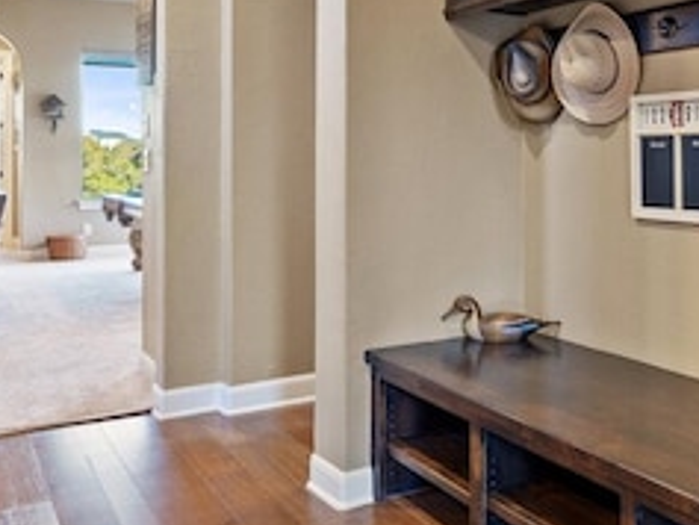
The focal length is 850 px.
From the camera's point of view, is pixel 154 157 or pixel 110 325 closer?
pixel 154 157

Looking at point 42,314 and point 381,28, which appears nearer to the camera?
point 381,28

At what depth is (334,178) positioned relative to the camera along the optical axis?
289 cm

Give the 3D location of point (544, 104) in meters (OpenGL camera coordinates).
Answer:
(0.66, 0.54, -2.81)

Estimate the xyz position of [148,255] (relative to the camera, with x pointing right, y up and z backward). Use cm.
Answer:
(-87, 6, -437)

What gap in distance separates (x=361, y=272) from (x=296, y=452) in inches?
38.9

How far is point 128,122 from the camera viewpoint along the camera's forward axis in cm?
1141

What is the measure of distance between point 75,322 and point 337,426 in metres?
3.95

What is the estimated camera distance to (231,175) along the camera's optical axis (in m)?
3.97

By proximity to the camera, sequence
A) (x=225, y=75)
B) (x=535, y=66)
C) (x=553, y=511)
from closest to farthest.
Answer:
1. (x=553, y=511)
2. (x=535, y=66)
3. (x=225, y=75)

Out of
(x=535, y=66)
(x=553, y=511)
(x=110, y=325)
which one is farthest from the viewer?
(x=110, y=325)

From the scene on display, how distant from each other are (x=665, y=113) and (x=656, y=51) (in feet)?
0.63

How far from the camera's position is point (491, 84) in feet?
9.66

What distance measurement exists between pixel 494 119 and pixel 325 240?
71 centimetres

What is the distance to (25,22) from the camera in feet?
33.4

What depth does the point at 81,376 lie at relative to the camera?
495 centimetres

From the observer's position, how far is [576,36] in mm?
2554

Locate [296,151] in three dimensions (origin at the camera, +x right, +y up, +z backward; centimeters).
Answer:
(-21, 52, -407)

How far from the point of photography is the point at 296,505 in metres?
2.98

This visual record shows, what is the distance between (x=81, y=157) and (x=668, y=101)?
9.16 meters

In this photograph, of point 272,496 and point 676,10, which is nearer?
point 676,10

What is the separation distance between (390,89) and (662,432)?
1455mm

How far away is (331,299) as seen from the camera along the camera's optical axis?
295cm
